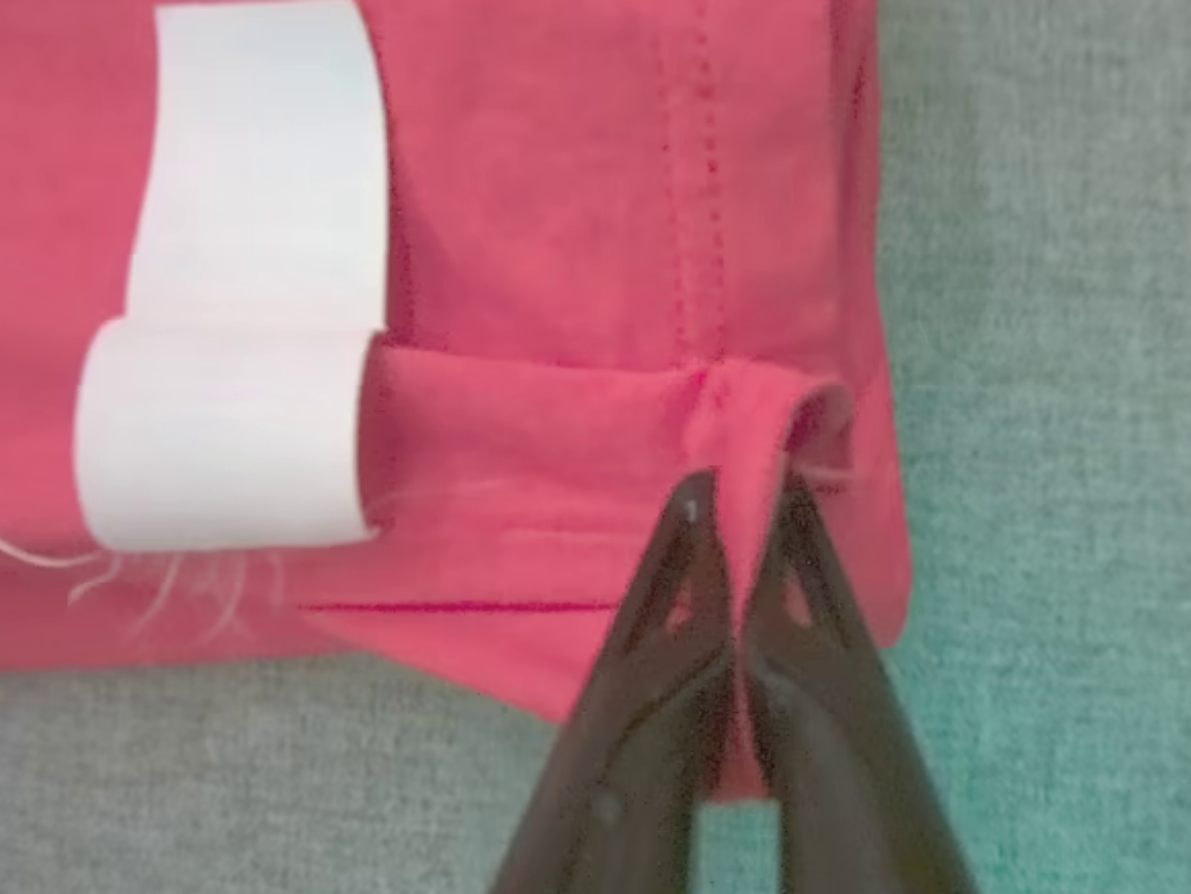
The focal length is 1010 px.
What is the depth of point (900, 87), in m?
0.125
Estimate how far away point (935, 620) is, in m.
0.118
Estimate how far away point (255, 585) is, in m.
0.109
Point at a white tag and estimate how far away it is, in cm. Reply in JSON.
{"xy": [218, 390], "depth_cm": 9.5}
